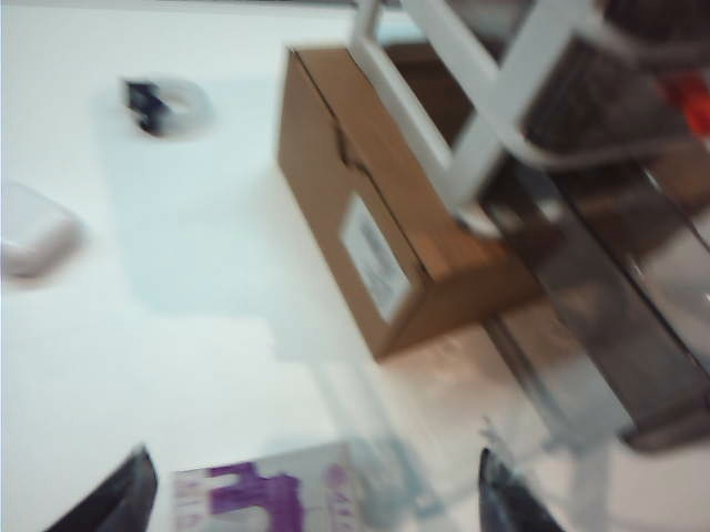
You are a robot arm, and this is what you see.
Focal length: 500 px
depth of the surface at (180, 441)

Around 9.3 in

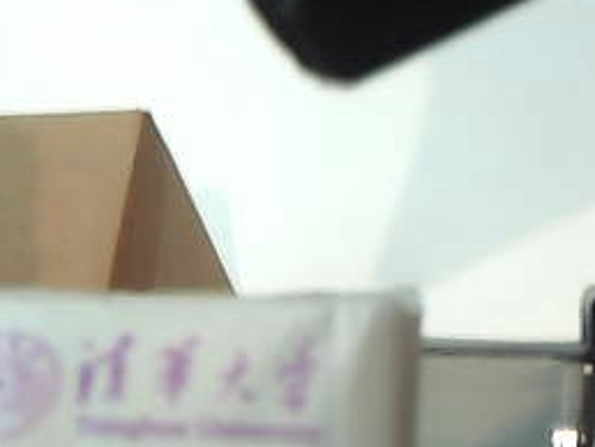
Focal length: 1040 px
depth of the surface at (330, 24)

Around 3.6 in

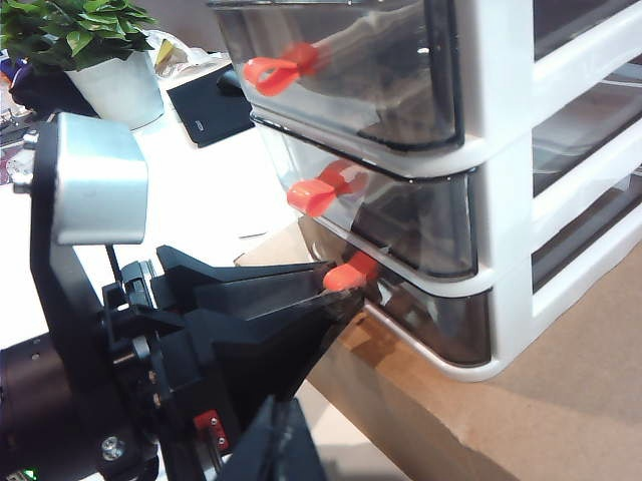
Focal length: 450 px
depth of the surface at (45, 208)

Around 4.8 in

